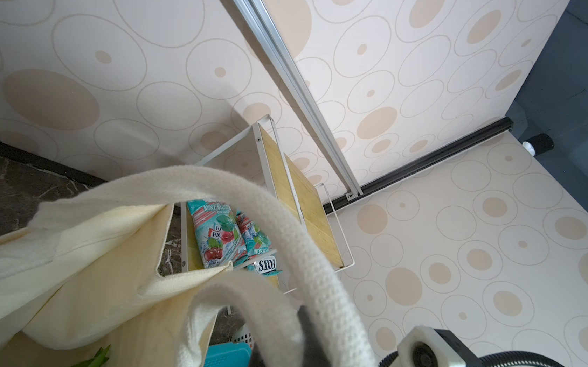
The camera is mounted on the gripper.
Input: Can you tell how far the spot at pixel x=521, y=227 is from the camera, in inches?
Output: 27.0 inches
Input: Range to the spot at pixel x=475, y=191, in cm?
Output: 76.1 centimetres
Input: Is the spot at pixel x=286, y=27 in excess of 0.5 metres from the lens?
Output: no
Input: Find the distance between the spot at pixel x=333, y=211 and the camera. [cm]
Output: 90.2 centimetres
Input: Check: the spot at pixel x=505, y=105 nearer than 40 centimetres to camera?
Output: no
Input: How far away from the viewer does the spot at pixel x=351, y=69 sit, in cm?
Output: 45.1 centimetres
